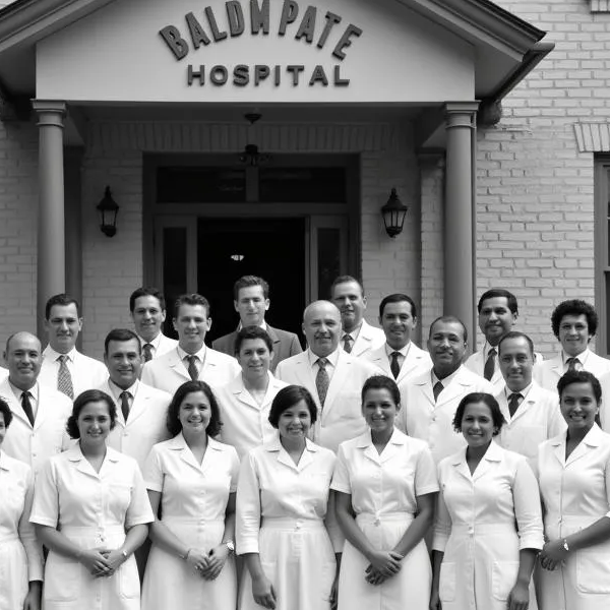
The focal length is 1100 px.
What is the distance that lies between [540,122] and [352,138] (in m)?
1.83

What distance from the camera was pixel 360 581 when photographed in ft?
17.8

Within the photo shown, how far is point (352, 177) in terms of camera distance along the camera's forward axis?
11050 mm

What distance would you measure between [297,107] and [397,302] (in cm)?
356

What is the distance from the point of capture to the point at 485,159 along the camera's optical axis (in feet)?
35.6

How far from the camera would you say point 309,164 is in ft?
36.4

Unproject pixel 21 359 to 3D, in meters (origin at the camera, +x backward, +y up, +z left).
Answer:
(-5.78, -0.29, 1.50)

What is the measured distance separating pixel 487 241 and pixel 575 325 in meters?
4.66

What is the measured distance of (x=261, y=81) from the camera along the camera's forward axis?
915 centimetres

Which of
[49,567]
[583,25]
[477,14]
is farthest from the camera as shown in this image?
[583,25]

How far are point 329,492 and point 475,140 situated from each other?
5.87 m

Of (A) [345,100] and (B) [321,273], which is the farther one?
(B) [321,273]

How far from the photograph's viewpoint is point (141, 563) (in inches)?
226

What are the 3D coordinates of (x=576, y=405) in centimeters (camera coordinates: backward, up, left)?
(-536, -49, -131)

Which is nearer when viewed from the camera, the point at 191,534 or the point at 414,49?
the point at 191,534

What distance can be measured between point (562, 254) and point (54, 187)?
195 inches

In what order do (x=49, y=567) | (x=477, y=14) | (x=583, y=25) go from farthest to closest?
1. (x=583, y=25)
2. (x=477, y=14)
3. (x=49, y=567)

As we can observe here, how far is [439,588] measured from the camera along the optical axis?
541 centimetres

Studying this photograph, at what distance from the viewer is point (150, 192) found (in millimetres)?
10915

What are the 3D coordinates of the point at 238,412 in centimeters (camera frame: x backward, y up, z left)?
(-601, -59, 37)

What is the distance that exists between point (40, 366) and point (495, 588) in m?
2.81

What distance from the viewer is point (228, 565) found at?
5.51 m

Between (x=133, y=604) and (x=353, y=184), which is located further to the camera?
(x=353, y=184)
